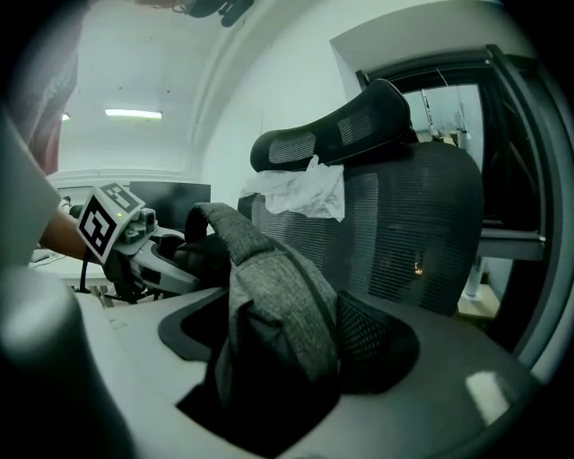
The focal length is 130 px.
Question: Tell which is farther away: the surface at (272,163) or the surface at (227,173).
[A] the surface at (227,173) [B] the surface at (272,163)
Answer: [A]

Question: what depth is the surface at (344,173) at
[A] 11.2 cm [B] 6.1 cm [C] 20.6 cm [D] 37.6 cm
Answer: [C]

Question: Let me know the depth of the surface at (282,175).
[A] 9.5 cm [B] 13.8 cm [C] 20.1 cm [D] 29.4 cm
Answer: [D]

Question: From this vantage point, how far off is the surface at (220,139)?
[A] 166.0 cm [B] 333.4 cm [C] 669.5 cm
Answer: [A]

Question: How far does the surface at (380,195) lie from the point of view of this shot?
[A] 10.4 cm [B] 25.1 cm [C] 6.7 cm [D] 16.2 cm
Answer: [D]

